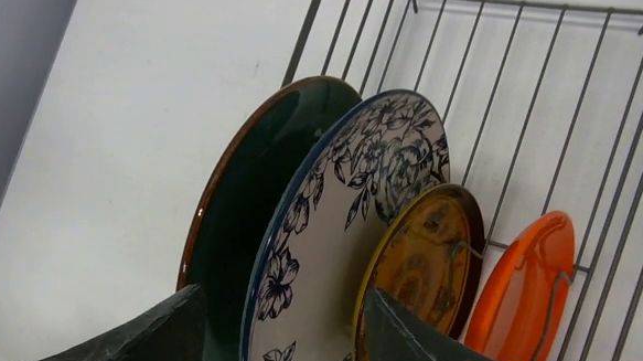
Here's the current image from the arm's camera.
(1) Quick question: the orange plate near (522, 284) or the rack near (467, 57), which is farther from the gripper's fingertips?
Solution: the rack
(2) In the image, does the gripper appear to the left of the yellow-brown plate near (428, 256)?
Solution: yep
(3) Which direction in the image, down or up, should the rack near (467, 57) be moved toward the yellow-brown plate near (428, 256)?
Solution: down
